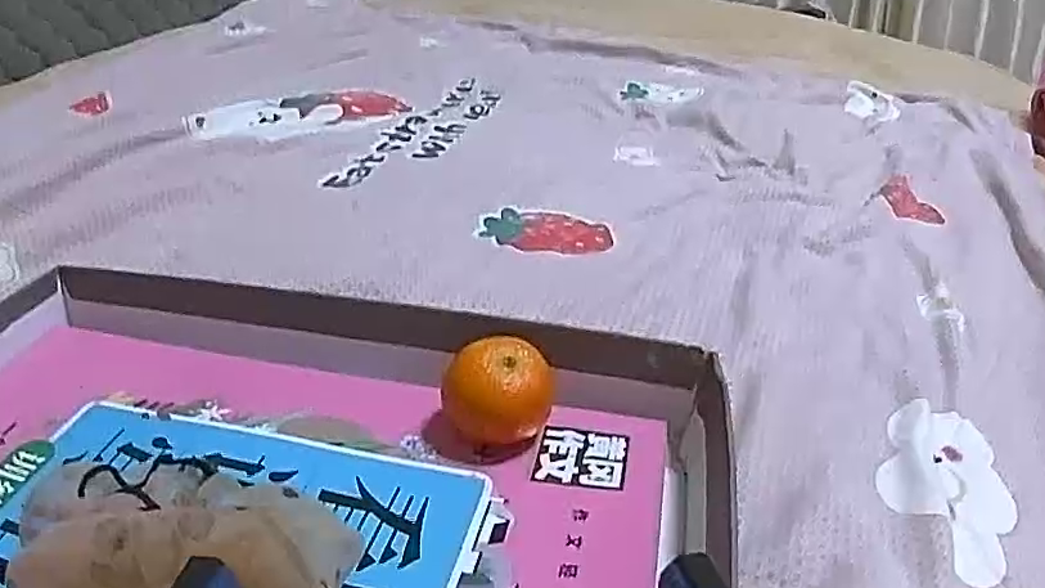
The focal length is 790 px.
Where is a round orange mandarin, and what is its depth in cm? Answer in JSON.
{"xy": [496, 391], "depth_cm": 26.7}
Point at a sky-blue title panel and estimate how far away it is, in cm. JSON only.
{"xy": [408, 519], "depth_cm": 24.7}
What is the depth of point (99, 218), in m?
0.437
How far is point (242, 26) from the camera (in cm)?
87.5
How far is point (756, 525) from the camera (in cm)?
25.0
